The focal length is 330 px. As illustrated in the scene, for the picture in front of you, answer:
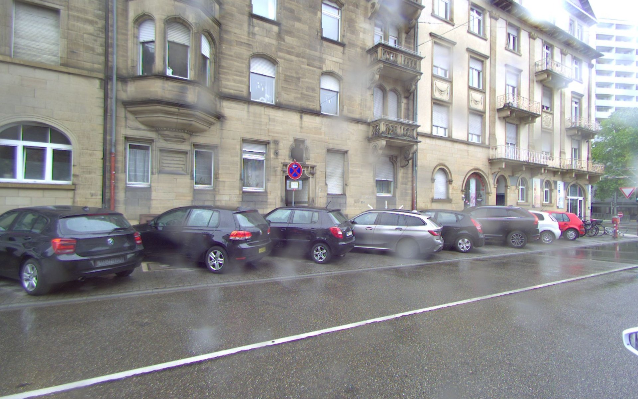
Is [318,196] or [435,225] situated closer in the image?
[435,225]

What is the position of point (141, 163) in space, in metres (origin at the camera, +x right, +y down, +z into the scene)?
(-6.72, -1.37, 12.19)

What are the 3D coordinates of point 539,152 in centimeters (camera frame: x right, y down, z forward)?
(1648, -362, 2468)

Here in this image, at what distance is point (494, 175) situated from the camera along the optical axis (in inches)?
913

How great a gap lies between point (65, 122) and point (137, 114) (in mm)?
2126

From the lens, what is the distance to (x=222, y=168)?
13.4m

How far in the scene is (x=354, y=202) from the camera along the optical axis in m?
16.9

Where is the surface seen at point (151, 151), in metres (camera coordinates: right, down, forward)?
(-6.30, -1.81, 12.13)

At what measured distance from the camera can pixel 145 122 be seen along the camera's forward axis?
470 inches

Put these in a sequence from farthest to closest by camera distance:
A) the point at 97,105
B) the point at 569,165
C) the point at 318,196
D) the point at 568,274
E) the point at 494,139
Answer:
the point at 569,165 → the point at 494,139 → the point at 318,196 → the point at 97,105 → the point at 568,274

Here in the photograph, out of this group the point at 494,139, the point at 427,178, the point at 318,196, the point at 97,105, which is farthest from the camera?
the point at 494,139

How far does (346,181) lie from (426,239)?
710cm

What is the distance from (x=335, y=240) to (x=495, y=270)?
162 inches

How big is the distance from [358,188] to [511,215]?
23.0ft

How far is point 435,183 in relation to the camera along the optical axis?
66.9 feet

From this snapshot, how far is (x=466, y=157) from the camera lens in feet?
70.6

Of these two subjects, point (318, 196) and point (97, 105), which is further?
point (318, 196)

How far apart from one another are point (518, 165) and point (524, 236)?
12.3m

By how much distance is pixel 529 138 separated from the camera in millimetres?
25630

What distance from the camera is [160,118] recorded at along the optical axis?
38.1 ft

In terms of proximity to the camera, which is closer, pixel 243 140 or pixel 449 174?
pixel 243 140

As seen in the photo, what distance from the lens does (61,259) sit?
5.42 metres

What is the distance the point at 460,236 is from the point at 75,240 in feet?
37.3
